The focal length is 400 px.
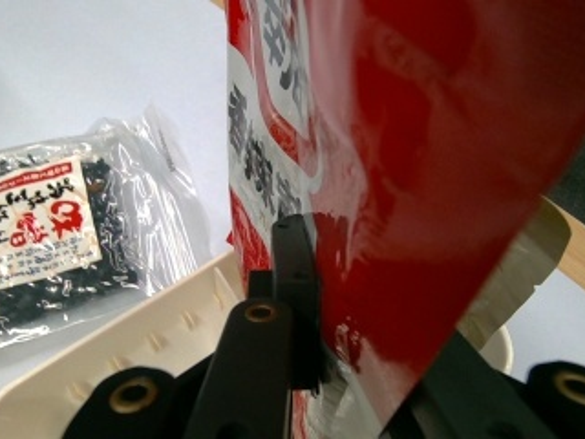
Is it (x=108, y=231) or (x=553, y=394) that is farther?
(x=108, y=231)

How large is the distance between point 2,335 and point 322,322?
252 mm

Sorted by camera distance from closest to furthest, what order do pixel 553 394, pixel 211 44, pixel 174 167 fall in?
pixel 553 394 < pixel 174 167 < pixel 211 44

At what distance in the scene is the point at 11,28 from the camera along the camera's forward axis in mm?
421

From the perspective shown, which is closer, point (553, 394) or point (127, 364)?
point (553, 394)

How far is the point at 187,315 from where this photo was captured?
0.25m

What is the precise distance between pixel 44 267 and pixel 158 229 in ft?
0.26

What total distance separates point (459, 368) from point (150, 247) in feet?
0.85

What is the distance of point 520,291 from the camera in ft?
0.46

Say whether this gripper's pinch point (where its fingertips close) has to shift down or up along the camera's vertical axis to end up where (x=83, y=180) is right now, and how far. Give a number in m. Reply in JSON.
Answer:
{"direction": "up", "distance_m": 0.037}

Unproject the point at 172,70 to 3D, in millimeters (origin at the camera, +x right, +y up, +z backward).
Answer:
(-123, 153, -403)

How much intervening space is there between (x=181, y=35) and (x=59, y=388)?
37.0 cm

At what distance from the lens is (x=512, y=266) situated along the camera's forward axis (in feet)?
0.44

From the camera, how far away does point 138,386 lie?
6.0 cm

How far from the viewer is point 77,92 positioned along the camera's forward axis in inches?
14.81

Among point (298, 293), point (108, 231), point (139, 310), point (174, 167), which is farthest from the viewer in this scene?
point (174, 167)

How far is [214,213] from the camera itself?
0.32m

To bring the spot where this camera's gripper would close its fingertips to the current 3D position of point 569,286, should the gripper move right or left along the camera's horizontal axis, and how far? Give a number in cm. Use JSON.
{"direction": "right", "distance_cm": 20.7}

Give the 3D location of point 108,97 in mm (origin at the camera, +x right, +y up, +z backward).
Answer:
(-178, 117, -375)

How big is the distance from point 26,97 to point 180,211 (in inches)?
8.25

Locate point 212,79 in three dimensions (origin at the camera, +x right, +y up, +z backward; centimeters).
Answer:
(-8.1, 14.2, -40.0)

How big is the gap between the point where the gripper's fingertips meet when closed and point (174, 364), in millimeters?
183

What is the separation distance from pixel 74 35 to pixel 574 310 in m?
0.54

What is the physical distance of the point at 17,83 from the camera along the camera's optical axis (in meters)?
0.38

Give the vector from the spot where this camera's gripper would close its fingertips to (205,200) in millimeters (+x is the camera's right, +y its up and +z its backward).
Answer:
(-75, 22, -209)

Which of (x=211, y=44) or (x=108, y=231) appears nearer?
(x=108, y=231)

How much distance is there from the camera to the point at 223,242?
304 millimetres
